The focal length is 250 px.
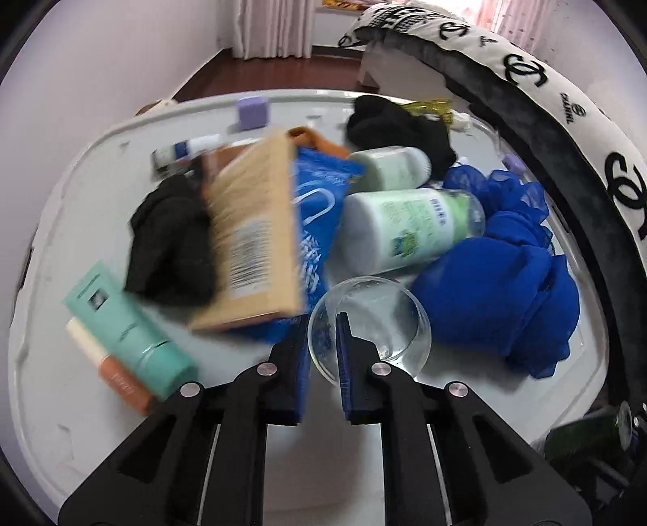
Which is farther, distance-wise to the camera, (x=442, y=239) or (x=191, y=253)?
(x=442, y=239)

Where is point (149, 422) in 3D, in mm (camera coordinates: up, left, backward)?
(-46, 51, -47)

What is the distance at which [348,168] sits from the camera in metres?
0.152

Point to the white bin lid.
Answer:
(81,202)

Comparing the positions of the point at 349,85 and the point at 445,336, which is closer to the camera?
the point at 445,336

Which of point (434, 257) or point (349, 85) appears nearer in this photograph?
point (434, 257)

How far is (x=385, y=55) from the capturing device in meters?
0.835

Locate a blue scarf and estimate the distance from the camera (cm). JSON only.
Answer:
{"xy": [505, 283], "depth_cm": 10.8}

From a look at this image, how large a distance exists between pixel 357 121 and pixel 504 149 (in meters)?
0.268

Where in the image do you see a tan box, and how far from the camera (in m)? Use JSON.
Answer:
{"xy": [254, 242], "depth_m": 0.117}

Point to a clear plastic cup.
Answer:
[376,319]

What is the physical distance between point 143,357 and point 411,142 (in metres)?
0.240

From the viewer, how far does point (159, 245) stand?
0.108 meters

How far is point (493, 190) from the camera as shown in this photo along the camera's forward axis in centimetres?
17.3

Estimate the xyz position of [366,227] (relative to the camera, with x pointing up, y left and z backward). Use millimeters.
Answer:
(18, -22, -128)

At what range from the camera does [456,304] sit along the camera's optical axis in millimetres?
120

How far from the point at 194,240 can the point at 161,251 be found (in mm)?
23

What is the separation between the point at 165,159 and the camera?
0.167m

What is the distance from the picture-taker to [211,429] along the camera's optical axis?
6.0 centimetres

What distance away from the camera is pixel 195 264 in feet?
0.336

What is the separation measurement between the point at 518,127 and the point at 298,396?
473mm
